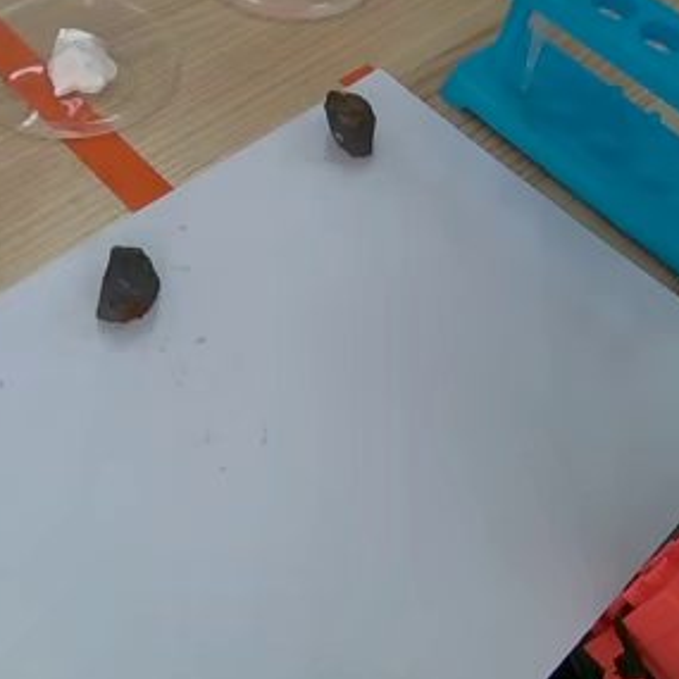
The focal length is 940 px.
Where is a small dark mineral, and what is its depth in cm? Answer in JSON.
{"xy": [132, 284], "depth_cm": 31.8}
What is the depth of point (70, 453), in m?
0.296
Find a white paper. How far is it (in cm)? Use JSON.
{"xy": [258, 546], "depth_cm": 28.5}
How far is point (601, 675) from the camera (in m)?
0.281
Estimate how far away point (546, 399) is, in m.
0.327
